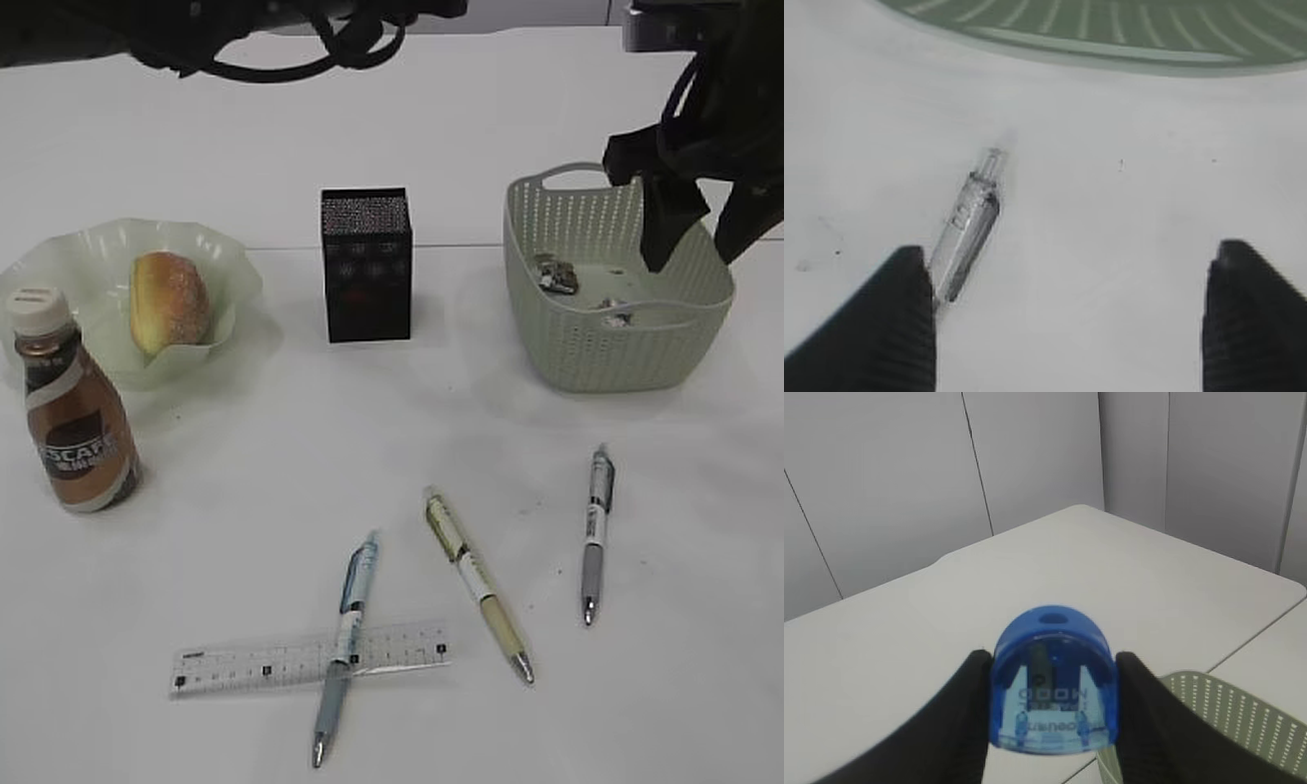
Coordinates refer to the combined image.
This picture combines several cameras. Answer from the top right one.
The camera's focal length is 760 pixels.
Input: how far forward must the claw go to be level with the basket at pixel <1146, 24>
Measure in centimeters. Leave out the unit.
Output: 12.1
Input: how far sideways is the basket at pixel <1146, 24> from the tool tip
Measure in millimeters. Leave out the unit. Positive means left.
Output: -28
